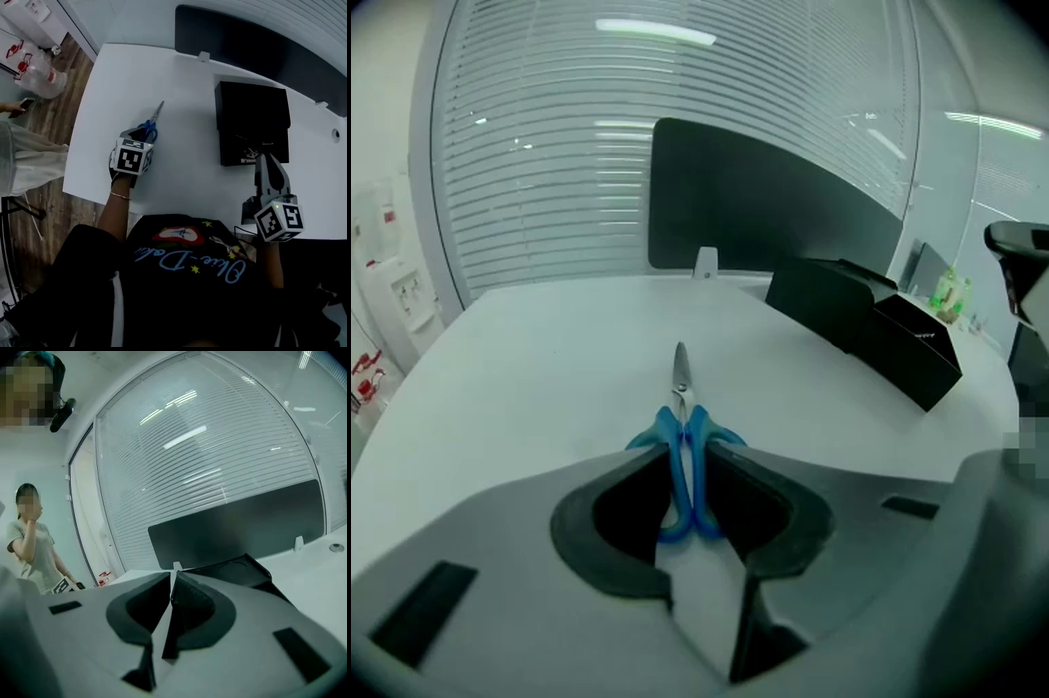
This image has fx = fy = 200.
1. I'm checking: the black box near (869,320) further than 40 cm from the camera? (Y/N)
N
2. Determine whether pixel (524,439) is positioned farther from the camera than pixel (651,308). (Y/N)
N
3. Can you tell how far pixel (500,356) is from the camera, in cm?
14.6 cm
